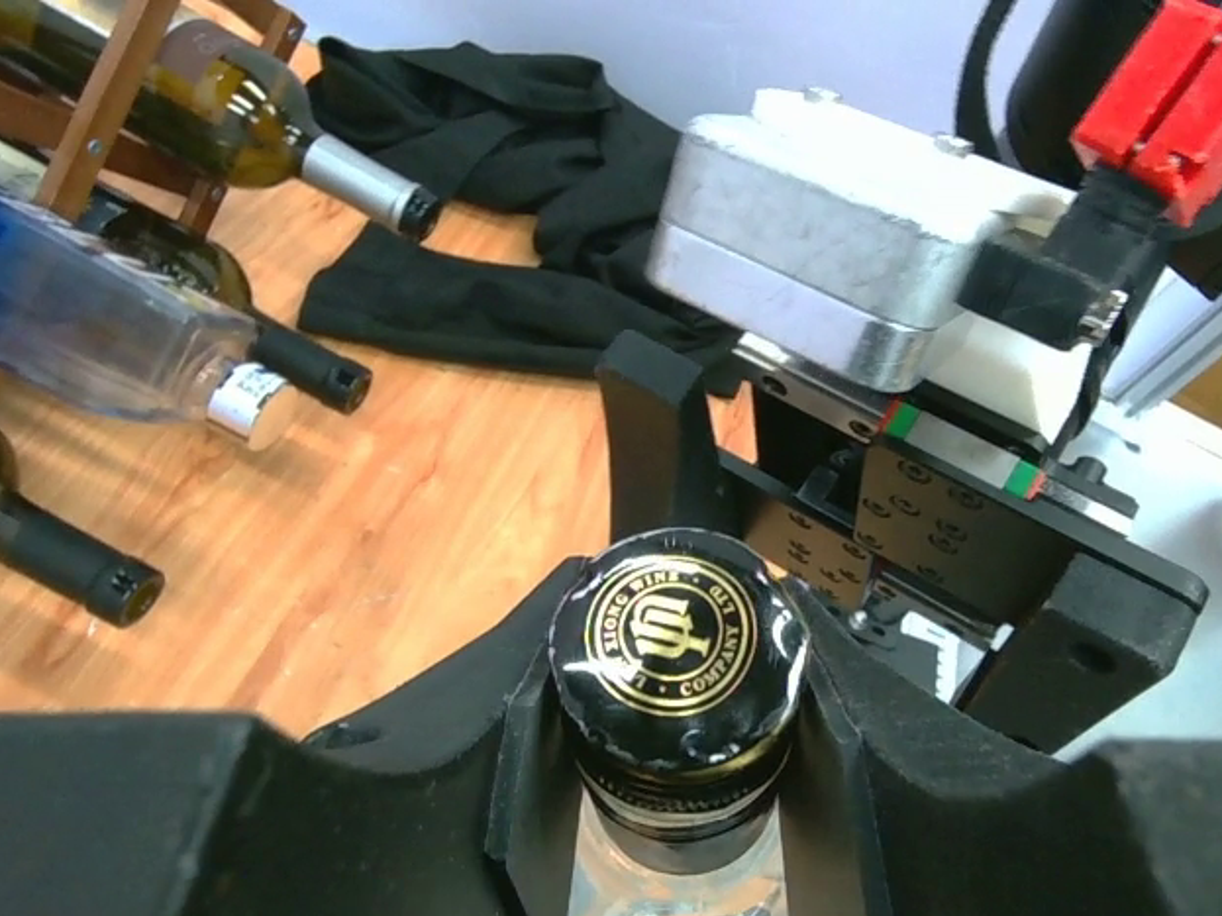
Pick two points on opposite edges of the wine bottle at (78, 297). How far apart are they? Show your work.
Real span ≈ 6.4 cm
Opposite edges: (33, 382), (106, 245)
Span in the image = √((106 − 33)² + (382 − 245)²) = 155 px
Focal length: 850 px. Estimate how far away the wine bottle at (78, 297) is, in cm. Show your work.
Distance from the camera = focal length × real span / span in the image = 850 × 6.4 / 155 = 35.1 cm
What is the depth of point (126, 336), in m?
0.340
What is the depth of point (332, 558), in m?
0.495
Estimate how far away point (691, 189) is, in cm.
11.1
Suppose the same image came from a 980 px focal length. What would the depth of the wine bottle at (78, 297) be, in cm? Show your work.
Distance from the camera = focal length × real span / span in the image = 980 × 6.4 / 155 = 40.5 cm
